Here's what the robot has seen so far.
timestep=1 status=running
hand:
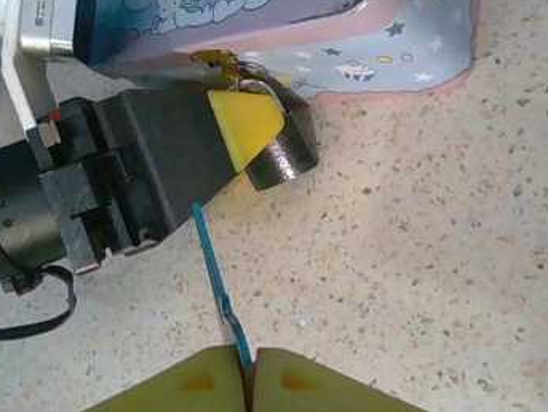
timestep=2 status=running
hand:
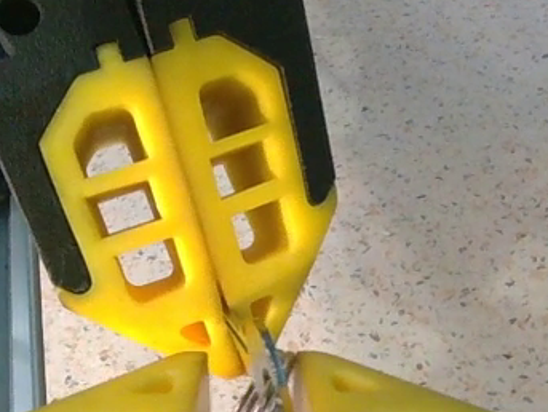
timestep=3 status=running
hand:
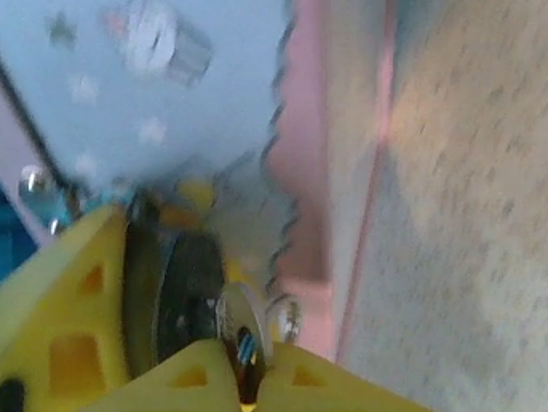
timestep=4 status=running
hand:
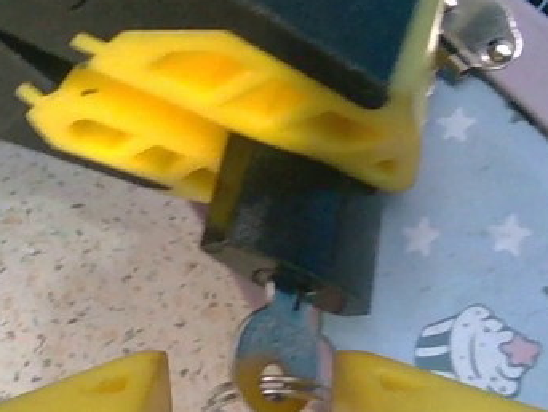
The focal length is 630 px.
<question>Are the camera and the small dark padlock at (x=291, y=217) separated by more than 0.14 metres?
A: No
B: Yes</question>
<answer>A</answer>
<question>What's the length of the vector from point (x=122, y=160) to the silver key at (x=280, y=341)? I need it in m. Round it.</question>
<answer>0.04 metres</answer>
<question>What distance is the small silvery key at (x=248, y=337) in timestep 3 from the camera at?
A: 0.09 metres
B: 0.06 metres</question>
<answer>A</answer>
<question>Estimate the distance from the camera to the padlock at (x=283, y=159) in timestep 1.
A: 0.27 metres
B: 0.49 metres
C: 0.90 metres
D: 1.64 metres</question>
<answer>A</answer>
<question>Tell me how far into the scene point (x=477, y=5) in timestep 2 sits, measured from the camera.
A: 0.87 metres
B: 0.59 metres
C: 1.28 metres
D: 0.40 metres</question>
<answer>D</answer>
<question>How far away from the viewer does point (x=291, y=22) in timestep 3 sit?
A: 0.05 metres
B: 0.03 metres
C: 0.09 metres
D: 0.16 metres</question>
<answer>C</answer>
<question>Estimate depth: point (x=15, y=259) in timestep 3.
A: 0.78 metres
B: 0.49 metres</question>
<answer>A</answer>
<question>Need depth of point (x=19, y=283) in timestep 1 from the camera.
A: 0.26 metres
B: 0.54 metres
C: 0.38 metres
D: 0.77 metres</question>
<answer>A</answer>
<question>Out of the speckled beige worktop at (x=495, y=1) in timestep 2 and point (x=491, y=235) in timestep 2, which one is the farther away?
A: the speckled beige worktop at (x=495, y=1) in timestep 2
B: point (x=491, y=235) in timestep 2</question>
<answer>A</answer>
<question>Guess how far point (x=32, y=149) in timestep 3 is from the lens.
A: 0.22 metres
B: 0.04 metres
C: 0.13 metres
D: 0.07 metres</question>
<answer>C</answer>
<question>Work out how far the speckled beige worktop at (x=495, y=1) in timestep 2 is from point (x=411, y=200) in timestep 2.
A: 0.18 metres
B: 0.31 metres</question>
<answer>A</answer>
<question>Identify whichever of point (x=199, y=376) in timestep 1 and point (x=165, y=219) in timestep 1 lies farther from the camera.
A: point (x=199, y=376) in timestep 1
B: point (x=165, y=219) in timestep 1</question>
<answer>B</answer>
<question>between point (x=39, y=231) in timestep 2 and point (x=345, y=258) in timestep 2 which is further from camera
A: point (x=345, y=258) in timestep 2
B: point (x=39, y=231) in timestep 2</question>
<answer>A</answer>
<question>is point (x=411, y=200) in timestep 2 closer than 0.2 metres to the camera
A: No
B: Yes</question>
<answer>A</answer>
